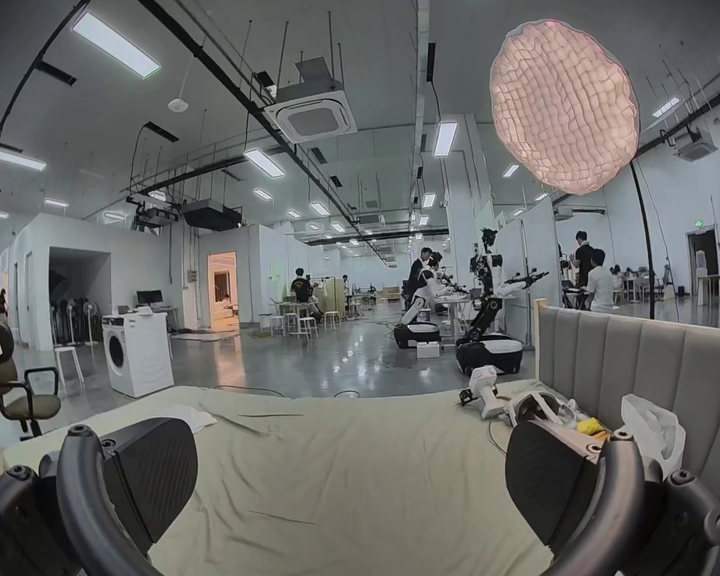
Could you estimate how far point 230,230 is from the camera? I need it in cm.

approx. 767.6 cm

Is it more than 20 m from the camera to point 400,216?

no

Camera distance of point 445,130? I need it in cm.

approx. 393.0 cm

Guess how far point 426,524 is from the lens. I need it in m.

approx. 0.432 m

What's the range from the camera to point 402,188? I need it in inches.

approx. 343.9 in

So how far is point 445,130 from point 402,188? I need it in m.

approx. 4.859 m

